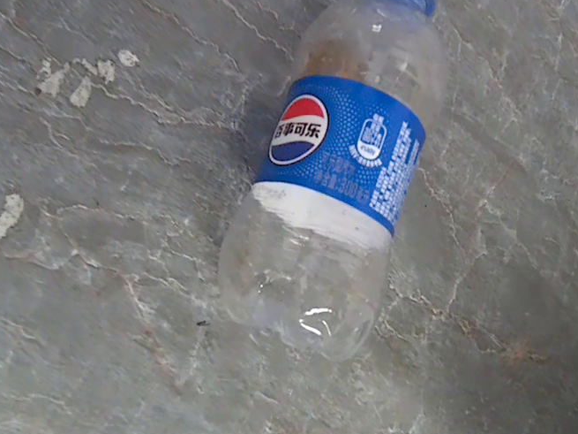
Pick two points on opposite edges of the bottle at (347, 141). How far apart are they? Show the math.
Actual span ≈ 5.2 cm
Edge pixels: (279, 119), (415, 163)
Span in pixels = √((415 - 279)² + (163 - 119)²) = 143 px
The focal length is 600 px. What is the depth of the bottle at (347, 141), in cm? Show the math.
Depth = focal length · actual span / span in pixels = 600 · 5.2 / 143 = 21.8 cm
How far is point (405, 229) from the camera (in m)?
0.29
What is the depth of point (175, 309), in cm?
23.8
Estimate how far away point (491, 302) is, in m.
0.33
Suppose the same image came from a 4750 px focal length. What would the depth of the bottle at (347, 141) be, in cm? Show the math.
Depth = focal length · actual span / span in pixels = 4750 · 5.2 / 143 = 172.7 cm
